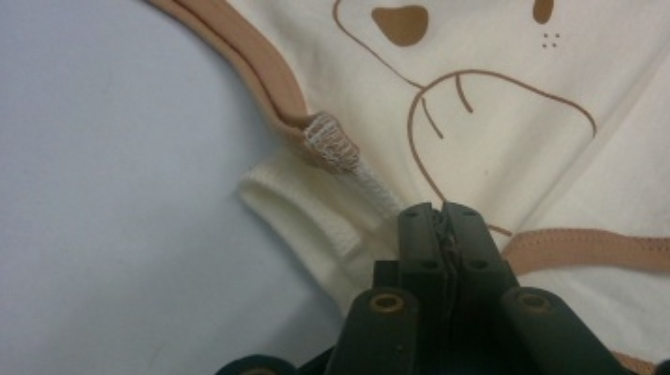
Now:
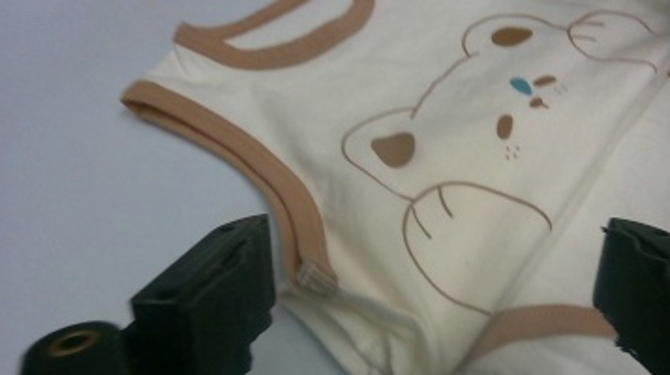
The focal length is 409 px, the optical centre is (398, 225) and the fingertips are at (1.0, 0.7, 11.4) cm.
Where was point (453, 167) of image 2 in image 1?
[475, 52]
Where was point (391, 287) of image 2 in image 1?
[397, 191]
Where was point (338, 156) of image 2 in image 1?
[329, 22]
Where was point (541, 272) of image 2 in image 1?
[575, 189]
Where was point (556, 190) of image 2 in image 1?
[605, 88]
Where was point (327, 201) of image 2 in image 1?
[311, 78]
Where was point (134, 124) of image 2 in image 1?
out of view
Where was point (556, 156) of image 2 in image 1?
[603, 51]
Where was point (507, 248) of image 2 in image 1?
[539, 155]
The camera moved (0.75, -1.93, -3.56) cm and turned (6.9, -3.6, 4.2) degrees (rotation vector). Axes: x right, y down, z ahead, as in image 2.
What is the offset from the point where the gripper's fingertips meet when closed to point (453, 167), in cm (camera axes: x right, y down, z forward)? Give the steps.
In image 1: (475, 52)
Lens distortion: small
Without the rotation = (475, 52) rotated by (-6.9, 3.6, -4.2) degrees = (487, 100)
Disparity in y = 100 - 167 = -67 px
Pixels from centre = 100 - 225 = -125 px
Depth = (focal length * move down - pixels from centre * move ahead) / disparity = (409 * (-1.93) - (-125) * (-3.56)) / (-67) = (-789.37 - 445) / (-67) = -1234.37 / (-67) = 18.4 cm
Right of the camera = (x - centre x) * depth / focal length = (453 - 398) * 18.4 / 409 = 2.5 cm
Down from the camera = (y - centre y) * depth / focal length = (167 - 225) * 18.4 / 409 = -2.6 cm
From the fingertips = (right, down, depth) - fingertips = (2.5, -2.6, 18.4) - (1.0, 0.7, 11.4) = (1.5, -3.3, 7.0) cm
Between the fingers? no
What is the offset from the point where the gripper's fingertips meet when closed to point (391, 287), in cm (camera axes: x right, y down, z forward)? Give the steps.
In image 1: (397, 191)
Lens distortion: small
Without the rotation = (397, 191) rotated by (-6.9, 3.6, -4.2) degrees = (422, 240)
Disparity in y = 240 - 287 = -47 px
Pixels from centre = 240 - 225 = 15 px
Depth = (focal length * move down - pixels from centre * move ahead) / disparity = (409 * (-1.93) - 15 * (-3.56)) / (-47) = (-789.37 - (-53.4)) / (-47) = -735.97 / (-47) = 15.7 cm
Right of the camera = (x - centre x) * depth / focal length = (391 - 398) * 15.7 / 409 = -0.3 cm
Down from the camera = (y - centre y) * depth / focal length = (287 - 225) * 15.7 / 409 = 2.4 cm
From the fingertips = (right, down, depth) - fingertips = (-0.3, 2.4, 15.7) - (1.0, 0.7, 11.4) = (-1.3, 1.7, 4.3) cm
Between the fingers? no
